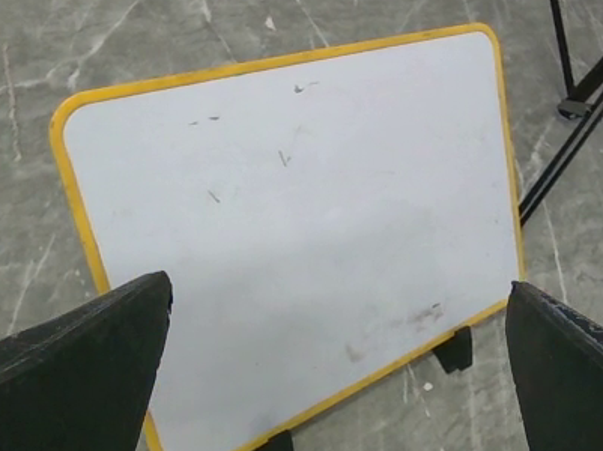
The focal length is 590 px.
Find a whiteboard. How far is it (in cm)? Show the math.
Location: (321, 196)
Opposite edges: (268, 60), (332, 404)
Span in pixels = √((332 - 268)² + (404 - 60)²) = 350 px
Physical span ≈ 21.0 cm
Distance = focal length · physical span / span in pixels = 590 · 21.0 / 350 = 35.4 cm
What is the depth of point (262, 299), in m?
0.33
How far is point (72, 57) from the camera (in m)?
0.45
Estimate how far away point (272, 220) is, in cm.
33.0
